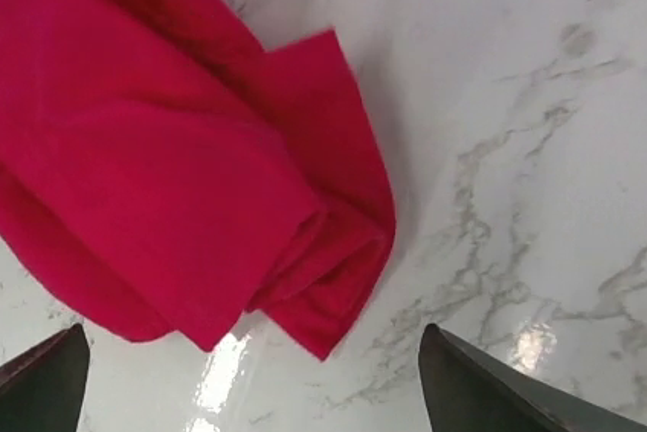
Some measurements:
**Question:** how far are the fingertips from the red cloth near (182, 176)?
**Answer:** 10.1 cm

